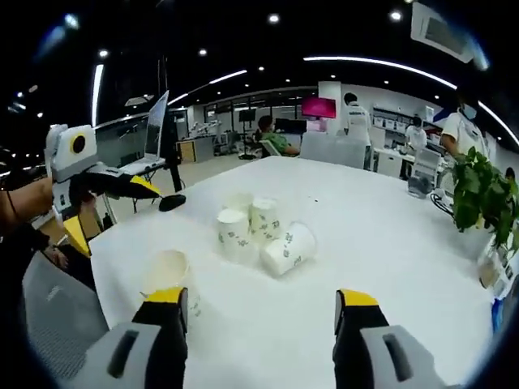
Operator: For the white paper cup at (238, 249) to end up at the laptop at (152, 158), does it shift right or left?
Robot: left
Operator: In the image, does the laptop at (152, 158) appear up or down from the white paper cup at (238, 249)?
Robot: up
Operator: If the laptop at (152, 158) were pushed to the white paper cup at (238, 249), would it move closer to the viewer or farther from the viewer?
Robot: closer
